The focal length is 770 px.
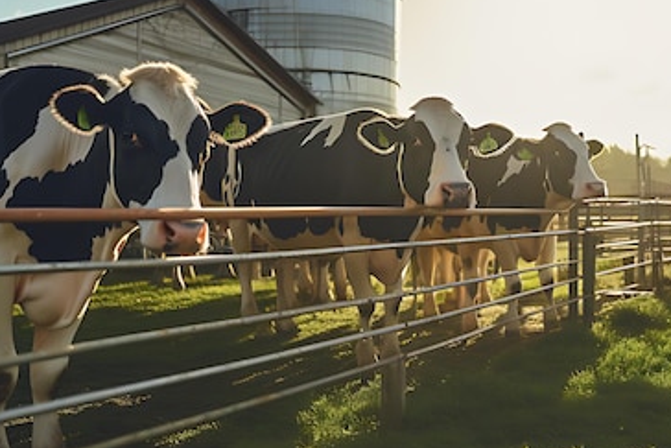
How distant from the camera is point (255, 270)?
12.6 meters

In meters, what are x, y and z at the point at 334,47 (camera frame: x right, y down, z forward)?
(-0.02, -5.58, 24.03)

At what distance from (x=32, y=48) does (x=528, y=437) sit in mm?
11347

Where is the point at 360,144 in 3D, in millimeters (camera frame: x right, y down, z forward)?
(215, -680, 6553)

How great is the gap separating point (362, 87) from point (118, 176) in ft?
71.2

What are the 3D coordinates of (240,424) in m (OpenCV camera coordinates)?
(-0.55, 1.17, 4.56)

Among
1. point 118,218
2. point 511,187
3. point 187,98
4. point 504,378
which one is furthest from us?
point 511,187

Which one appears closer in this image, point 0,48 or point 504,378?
point 504,378

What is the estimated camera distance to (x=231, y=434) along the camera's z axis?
4374mm

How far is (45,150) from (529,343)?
15.4 feet

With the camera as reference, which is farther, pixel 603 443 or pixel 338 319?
pixel 338 319

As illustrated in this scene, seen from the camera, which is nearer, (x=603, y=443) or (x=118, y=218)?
(x=118, y=218)

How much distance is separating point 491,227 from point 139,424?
4896 millimetres

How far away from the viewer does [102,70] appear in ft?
47.3

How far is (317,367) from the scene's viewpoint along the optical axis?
20.0 ft

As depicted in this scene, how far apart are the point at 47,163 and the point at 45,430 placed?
4.01 feet

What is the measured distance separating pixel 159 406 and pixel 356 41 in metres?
20.8

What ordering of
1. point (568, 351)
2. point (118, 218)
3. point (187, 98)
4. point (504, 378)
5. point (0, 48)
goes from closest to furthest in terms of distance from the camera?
1. point (118, 218)
2. point (187, 98)
3. point (504, 378)
4. point (568, 351)
5. point (0, 48)

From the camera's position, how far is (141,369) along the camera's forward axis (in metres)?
6.05

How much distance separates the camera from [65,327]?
3.65 metres

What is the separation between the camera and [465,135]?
6.40 m

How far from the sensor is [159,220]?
302 cm

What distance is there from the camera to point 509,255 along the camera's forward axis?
320 inches
